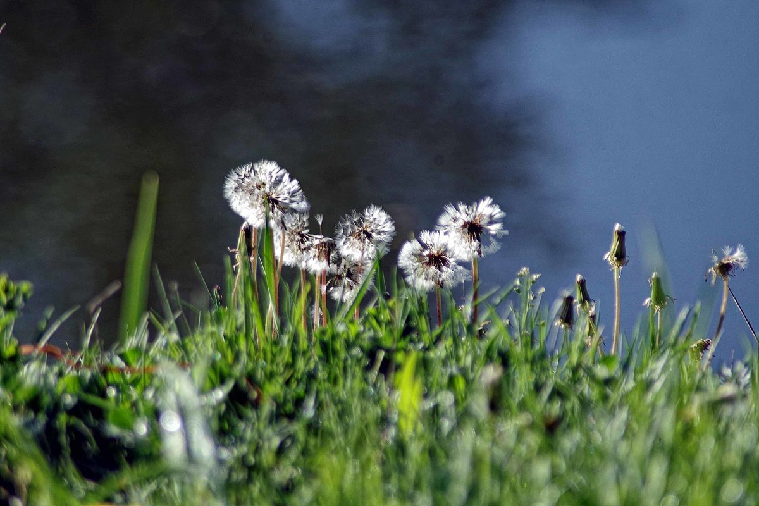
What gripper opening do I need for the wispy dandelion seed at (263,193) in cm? 4.6 cm
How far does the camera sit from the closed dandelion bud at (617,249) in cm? 63.2 cm
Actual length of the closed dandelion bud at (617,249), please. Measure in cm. 2.2 cm
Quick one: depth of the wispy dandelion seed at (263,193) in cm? 65.3 cm
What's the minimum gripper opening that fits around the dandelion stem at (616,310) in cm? 0.4 cm
